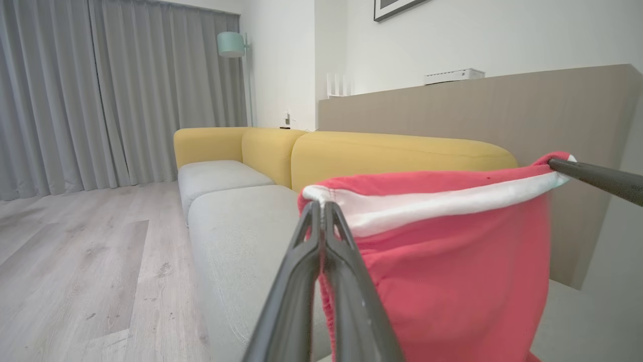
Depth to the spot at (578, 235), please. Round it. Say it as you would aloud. sixty-eight centimetres
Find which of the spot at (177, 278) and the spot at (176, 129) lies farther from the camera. the spot at (176, 129)
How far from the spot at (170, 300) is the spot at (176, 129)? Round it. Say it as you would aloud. two hundred sixty-one centimetres
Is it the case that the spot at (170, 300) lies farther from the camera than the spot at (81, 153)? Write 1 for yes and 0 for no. 0
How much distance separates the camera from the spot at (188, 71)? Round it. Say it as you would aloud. two hundred ninety-four centimetres
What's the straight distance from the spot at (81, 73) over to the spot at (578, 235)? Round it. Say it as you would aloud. three hundred ninety-three centimetres
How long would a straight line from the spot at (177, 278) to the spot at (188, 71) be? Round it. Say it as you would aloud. two hundred seventy-five centimetres
